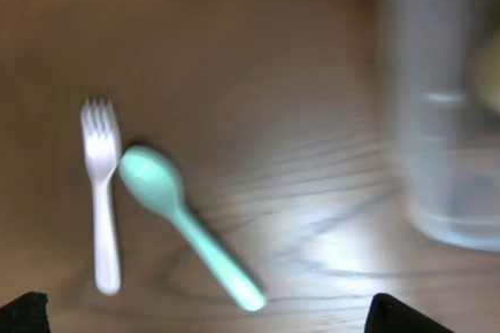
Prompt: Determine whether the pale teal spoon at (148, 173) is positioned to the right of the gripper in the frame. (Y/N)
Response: N

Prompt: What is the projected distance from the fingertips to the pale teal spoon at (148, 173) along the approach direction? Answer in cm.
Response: about 18.1 centimeters

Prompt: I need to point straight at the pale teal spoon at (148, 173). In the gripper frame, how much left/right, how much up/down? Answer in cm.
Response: left: 3.9 centimeters; down: 4.4 centimeters

